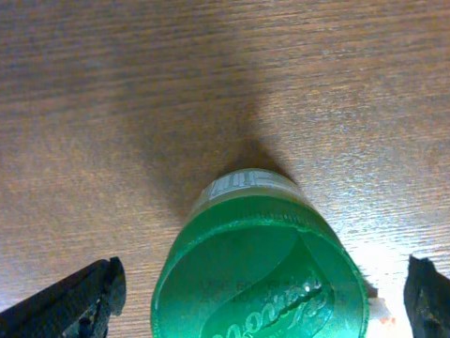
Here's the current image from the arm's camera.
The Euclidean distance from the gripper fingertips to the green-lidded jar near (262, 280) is 0.4in.
